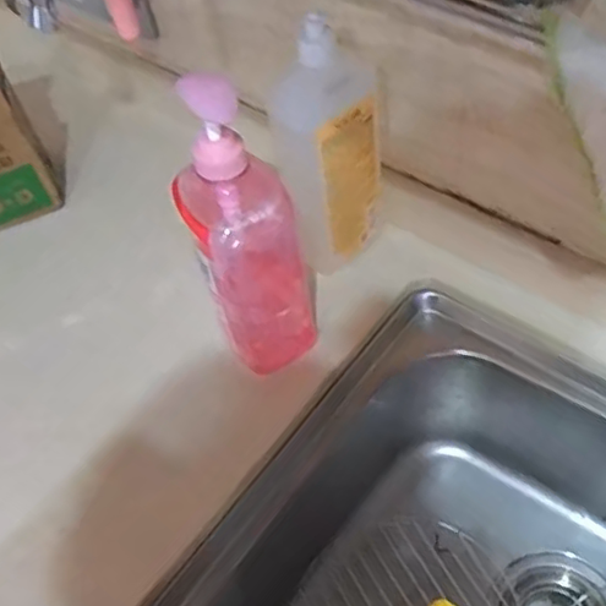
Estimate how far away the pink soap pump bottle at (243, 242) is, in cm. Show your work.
Edge pixels: (181, 77), (297, 360)
Physical size ≈ 23.0 cm
Size in pixels = √((297 - 181)² + (360 - 77)²) = 306 px
Focal length ≈ 710 px
Depth = focal length × physical size / size in pixels = 710 × 23.0 / 306 = 53.4 cm
